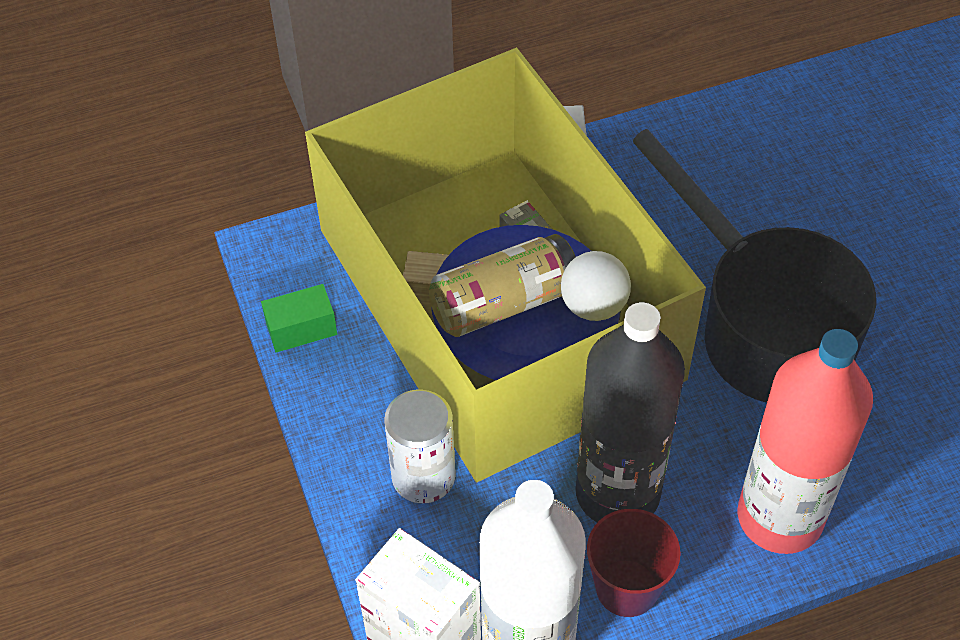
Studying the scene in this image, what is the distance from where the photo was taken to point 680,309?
143.6cm

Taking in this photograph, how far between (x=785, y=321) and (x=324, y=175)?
53.1 centimetres

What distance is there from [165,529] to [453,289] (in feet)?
3.984

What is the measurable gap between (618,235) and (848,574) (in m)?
0.425

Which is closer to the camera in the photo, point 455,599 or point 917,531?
point 455,599

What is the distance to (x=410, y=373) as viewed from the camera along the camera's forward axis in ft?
5.150

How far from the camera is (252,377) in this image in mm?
2669

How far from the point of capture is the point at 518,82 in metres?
1.646

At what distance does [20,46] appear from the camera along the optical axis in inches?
124.69

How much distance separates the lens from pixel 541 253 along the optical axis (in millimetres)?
1502

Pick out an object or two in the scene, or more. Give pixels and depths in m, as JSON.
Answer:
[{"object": "ball", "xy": [595, 286], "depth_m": 1.453}, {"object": "jar", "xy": [500, 284], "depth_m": 1.479}]

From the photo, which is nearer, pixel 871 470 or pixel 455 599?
pixel 455 599

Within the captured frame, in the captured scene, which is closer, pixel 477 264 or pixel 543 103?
pixel 477 264

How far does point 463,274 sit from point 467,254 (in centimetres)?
9.6

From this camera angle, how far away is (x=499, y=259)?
58.84 inches

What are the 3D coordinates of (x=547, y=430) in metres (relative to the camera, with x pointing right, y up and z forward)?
(0.069, -0.114, 1.490)

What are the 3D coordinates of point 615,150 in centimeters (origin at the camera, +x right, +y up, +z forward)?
(16.4, 20.6, 175.7)

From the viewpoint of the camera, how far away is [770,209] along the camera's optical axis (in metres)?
1.702
